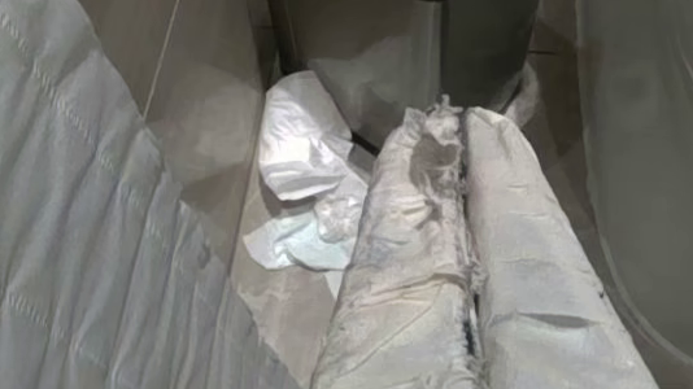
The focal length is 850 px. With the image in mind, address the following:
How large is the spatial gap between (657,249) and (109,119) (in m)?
0.497

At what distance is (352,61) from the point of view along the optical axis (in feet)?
2.438

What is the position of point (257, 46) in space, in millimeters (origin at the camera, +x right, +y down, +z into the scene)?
(-88, -150, 845)

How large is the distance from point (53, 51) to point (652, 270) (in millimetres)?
557

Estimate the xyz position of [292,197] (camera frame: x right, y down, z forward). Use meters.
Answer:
(-0.050, 0.003, 0.815)

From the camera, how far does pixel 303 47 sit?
797 mm

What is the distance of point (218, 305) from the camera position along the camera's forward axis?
36.6 centimetres

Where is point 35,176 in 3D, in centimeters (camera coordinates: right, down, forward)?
(-7.9, -0.5, 21.7)

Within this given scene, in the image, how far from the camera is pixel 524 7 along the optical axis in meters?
0.696

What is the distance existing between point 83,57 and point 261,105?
63.7cm

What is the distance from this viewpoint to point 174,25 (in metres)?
0.602

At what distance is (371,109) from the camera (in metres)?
0.790

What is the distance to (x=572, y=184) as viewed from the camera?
826 millimetres

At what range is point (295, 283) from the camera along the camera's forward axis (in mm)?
802

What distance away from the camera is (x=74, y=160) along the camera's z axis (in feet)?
0.779
